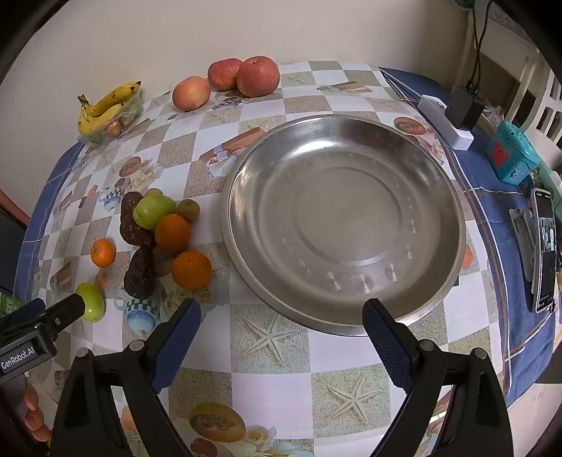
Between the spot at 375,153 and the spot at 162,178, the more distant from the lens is the spot at 162,178.
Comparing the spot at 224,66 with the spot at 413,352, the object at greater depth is the spot at 224,66.
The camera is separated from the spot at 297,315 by 14 centimeters.
